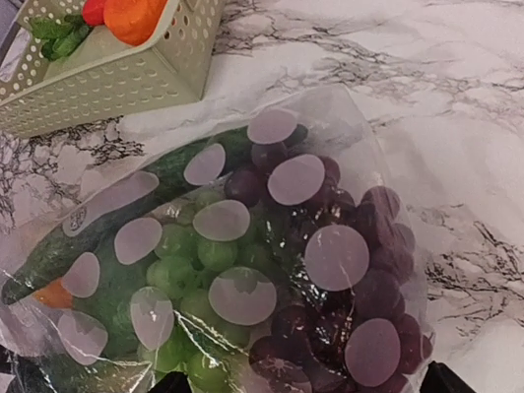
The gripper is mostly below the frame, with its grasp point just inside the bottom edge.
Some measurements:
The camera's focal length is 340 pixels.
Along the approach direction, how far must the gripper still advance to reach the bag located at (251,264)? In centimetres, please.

6.1 centimetres

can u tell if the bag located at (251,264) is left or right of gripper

left

